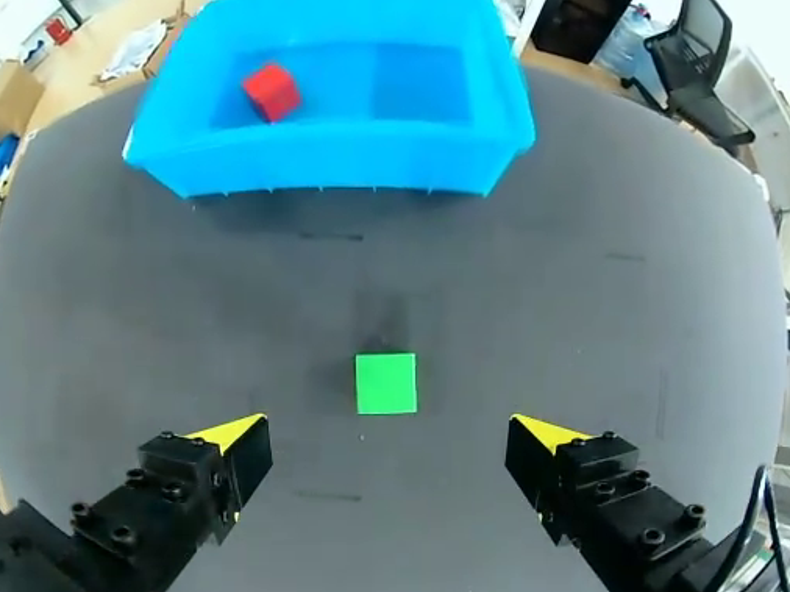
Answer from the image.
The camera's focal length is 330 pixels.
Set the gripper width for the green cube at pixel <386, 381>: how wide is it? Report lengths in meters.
0.029 meters
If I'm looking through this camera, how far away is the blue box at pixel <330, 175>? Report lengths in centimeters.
17.8 centimeters
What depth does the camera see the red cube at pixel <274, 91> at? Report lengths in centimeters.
17.2 centimeters
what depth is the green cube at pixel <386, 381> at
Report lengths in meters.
0.154 meters
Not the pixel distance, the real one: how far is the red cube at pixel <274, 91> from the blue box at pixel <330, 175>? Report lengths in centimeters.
7.9 centimeters
